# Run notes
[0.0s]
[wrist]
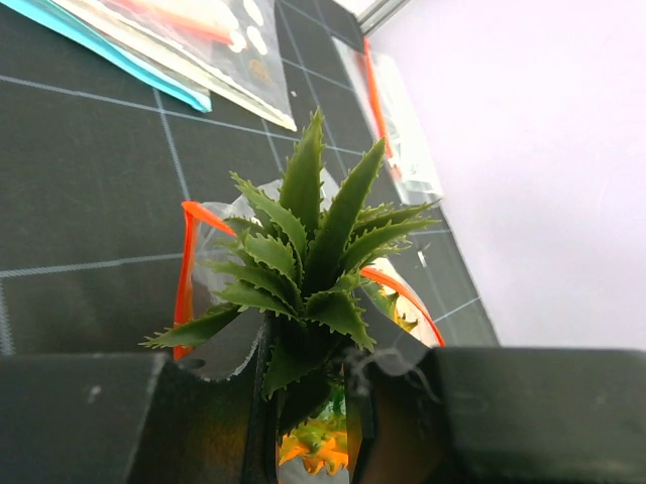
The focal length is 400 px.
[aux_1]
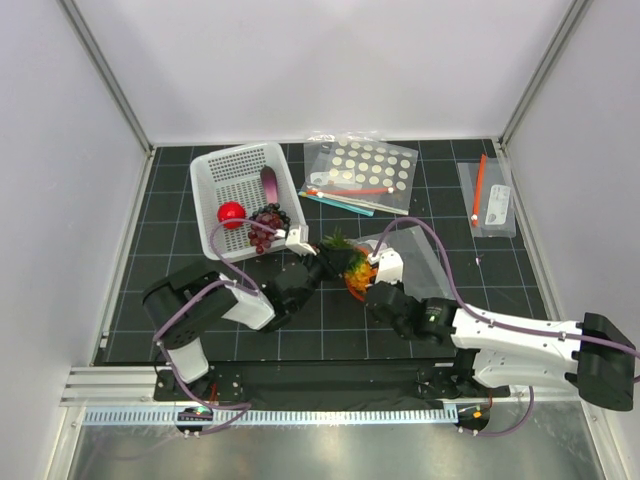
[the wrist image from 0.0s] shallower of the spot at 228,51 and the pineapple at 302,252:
pineapple at 302,252
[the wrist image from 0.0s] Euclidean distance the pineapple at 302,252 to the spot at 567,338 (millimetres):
596
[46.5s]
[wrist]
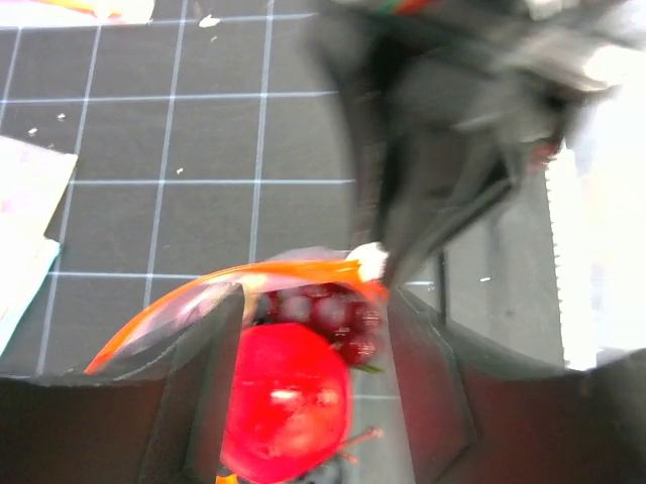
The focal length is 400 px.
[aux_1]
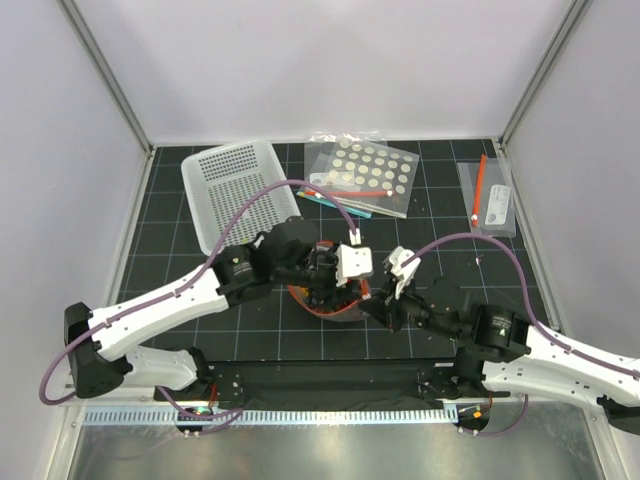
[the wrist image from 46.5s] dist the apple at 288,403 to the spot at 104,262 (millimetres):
333
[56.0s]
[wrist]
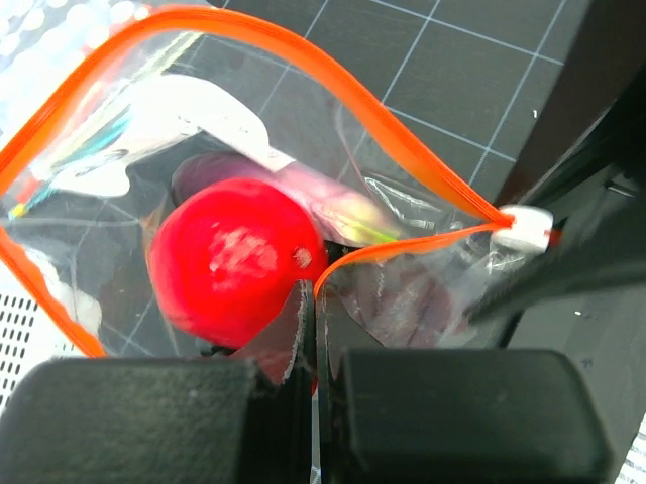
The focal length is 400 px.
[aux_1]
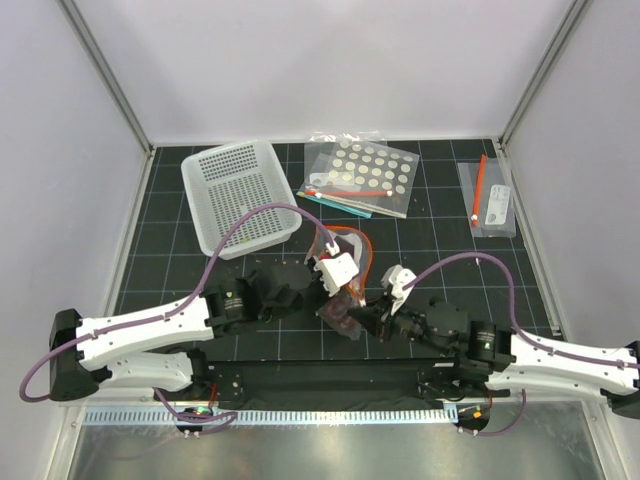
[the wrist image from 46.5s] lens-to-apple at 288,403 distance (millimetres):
176
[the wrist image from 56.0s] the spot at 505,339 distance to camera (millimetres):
322
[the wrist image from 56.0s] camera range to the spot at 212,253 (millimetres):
146
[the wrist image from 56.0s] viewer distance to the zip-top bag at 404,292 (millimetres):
153
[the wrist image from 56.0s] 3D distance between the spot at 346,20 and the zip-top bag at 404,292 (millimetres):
358
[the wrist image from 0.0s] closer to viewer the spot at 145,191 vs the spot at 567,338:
spot at 145,191
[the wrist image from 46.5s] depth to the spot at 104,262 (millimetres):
421
